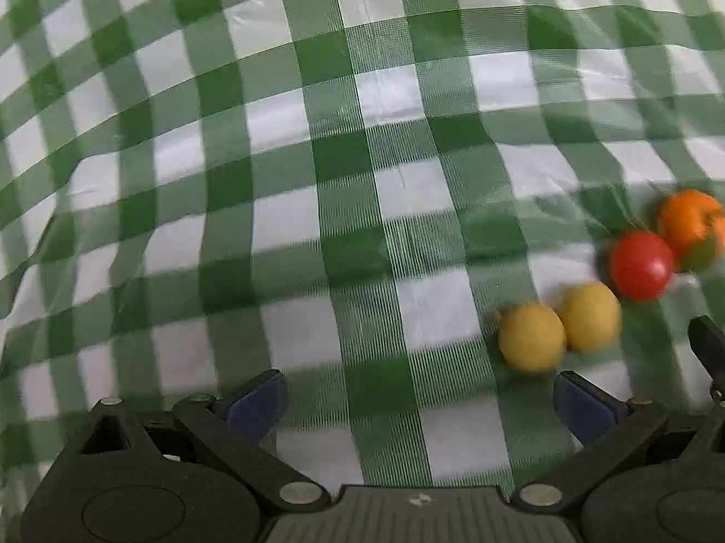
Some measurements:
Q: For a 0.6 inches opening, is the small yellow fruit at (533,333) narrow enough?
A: No.
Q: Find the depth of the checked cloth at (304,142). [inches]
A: 7.7
